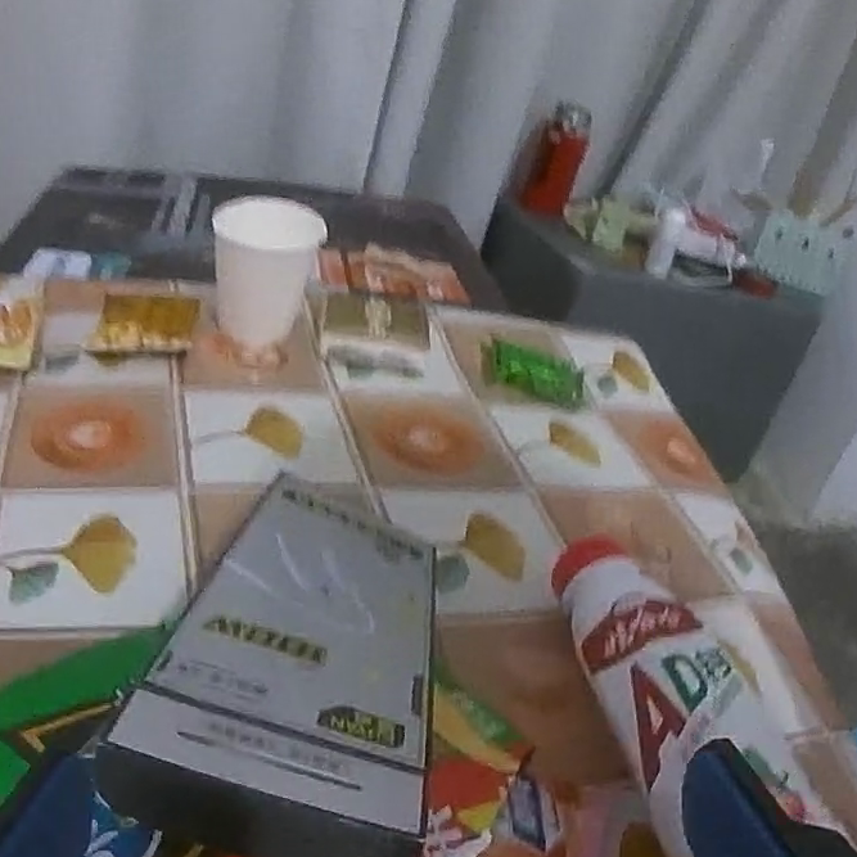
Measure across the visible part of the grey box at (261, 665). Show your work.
Physical size ≈ 7.7 cm
Endpoints: (168, 636), (430, 718)
Apparent size = √((430 - 168)² + (718 - 636)²) = 275 px
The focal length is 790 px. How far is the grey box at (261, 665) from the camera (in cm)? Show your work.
Depth = focal length · physical size / apparent size = 790 · 7.7 / 275 = 22.1 cm
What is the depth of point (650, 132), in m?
1.258
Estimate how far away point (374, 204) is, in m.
0.967
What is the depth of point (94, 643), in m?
0.288
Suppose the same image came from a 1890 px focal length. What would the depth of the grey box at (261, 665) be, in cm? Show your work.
Depth = focal length · physical size / apparent size = 1890 · 7.7 / 275 = 52.9 cm
